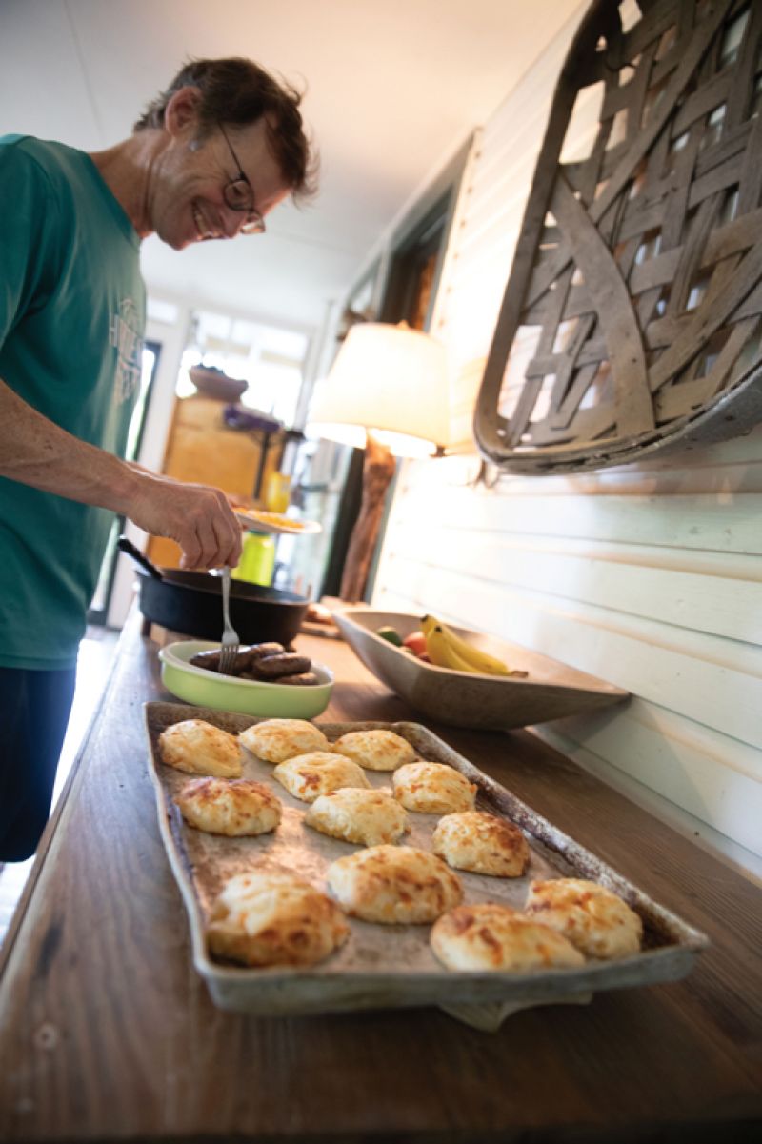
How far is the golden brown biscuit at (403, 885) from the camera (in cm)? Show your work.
Edges: (326, 883), (462, 889)
True size ≈ 12.5 cm
Size in the image = √((462 − 326)² + (889 − 883)²) = 136 px
Focal length ≈ 730 px
Depth = focal length × true size / size in the image = 730 × 12.5 / 136 = 67.1 cm
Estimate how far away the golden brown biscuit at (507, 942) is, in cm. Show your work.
Edges: (429, 942), (570, 942)
True size ≈ 11.5 cm
Size in the image = 570 − 429 = 141 px
Depth = focal length × true size / size in the image = 730 × 11.5 / 141 = 59.5 cm
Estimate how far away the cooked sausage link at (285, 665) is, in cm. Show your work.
Edges: (251, 672), (311, 661)
True size ≈ 10.7 cm
Size in the image = √((311 − 251)² + (672 − 661)²) = 61 px
Depth = focal length × true size / size in the image = 730 × 10.7 / 61 = 128.0 cm
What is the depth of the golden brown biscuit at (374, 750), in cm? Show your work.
Edges: (333, 750), (414, 750)
True size ≈ 12.0 cm
Size in the image = 414 − 333 = 81 px
Depth = focal length × true size / size in the image = 730 × 12.0 / 81 = 108.1 cm
